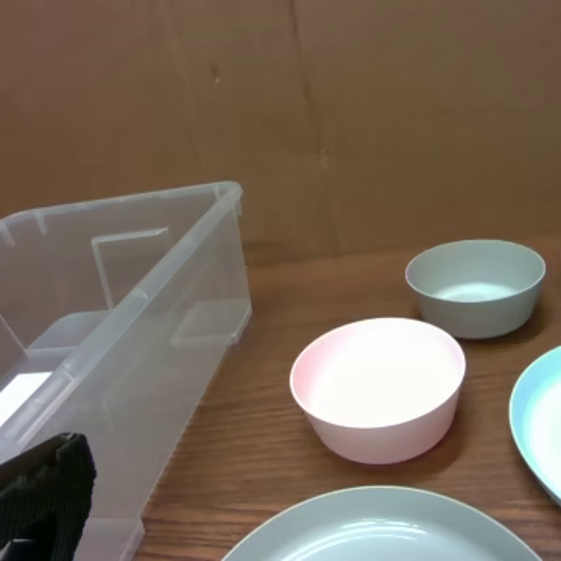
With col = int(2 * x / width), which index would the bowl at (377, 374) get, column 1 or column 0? column 1
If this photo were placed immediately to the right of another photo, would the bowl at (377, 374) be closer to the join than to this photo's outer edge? no
